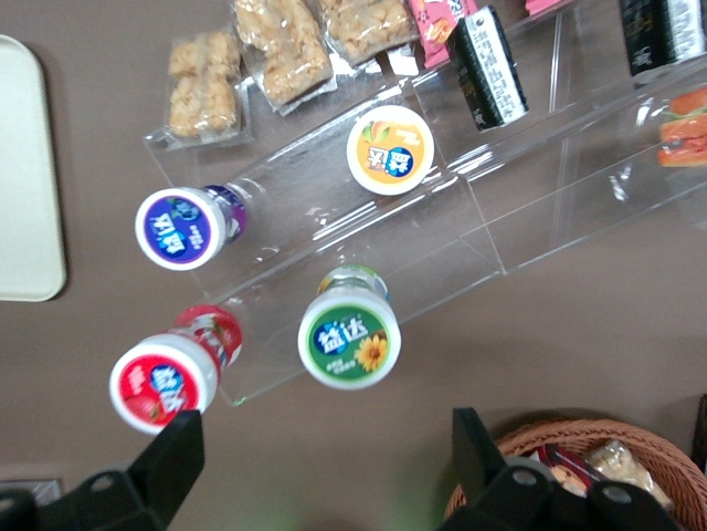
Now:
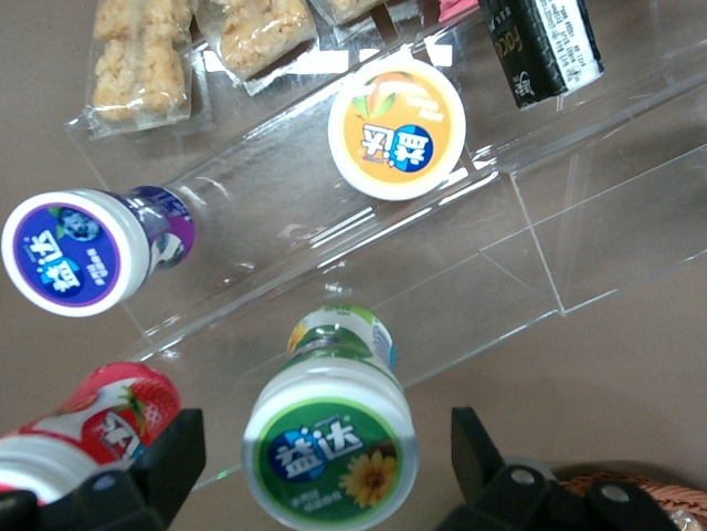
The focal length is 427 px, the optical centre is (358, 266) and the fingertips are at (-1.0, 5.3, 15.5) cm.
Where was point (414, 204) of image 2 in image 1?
[402, 198]
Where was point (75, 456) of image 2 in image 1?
[196, 346]
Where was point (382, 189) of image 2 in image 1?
[381, 188]
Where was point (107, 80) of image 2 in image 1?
[180, 107]
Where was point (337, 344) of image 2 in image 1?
[351, 282]
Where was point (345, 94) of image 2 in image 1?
[358, 127]
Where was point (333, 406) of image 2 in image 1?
[351, 309]
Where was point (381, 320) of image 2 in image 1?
[380, 276]
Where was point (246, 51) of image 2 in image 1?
[283, 86]
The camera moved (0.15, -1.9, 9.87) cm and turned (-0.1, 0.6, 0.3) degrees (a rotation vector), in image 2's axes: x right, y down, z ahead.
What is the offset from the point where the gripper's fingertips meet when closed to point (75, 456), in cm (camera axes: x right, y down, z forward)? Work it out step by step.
Match in image 1: (196, 346)
Lens distortion: small
Corrected for the turn = (196, 346) rotated by (0.1, -0.6, -0.3) degrees = (191, 346)
Parallax in x = 191 − 75 = 116 px
Pixels from centre = 191 − 358 = -167 px
Depth = (focal length × move right − pixels from centre × move ahead) / parallax = (427 × 0.15 − (-167) × 9.87) / 116 = (64.05 − (-1648.29)) / 116 = 1712.34 / 116 = 14.8 cm
Right of the camera ≈ -10.0 cm
Down from the camera ≈ 6.6 cm
Offset = (right, down, depth) − fingertips = (-10.0, 6.6, 14.8) − (-1.0, 5.3, 15.5) = (-9.0, 1.3, -0.7) cm
Would closing now pinch that exact spot? no
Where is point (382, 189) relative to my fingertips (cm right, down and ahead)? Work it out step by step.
Match in image 1: (381, 188)
Lens distortion: small
Corrected for the turn = (381, 188) rotated by (0.1, -0.6, -0.3) degrees = (376, 187)
Parallax in x = 376 − 382 = -6 px, too small to triangulate
Depth by eye ≈ 17.3 cm
Right of the camera = (x − centre x) × depth / focal length = (382 − 358) × 17.3 / 427 = 1.0 cm
Down from the camera = (y − centre y) × depth / focal length = (189 − 266) × 17.3 / 427 = -3.1 cm
Offset = (right, down, depth) − fingertips = (1.0, -3.1, 17.3) − (-1.0, 5.3, 15.5) = (2.0, -8.4, 1.8) cm
Would closing now pinch that exact spot? no
